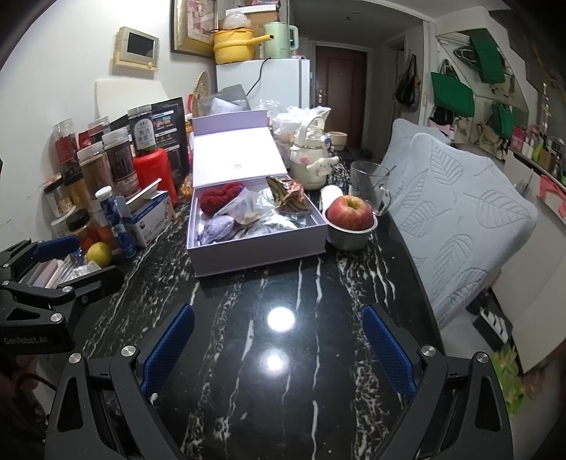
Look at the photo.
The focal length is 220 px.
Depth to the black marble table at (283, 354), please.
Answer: 23.4cm
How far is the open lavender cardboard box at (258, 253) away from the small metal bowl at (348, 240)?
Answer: 14.7cm
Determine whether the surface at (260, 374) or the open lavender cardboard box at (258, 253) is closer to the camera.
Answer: The surface at (260, 374)
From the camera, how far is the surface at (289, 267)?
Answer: 34.7cm
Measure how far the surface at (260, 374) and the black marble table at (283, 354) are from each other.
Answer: 3.7cm
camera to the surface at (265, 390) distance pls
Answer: 19.8cm
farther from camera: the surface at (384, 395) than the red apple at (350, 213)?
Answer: No
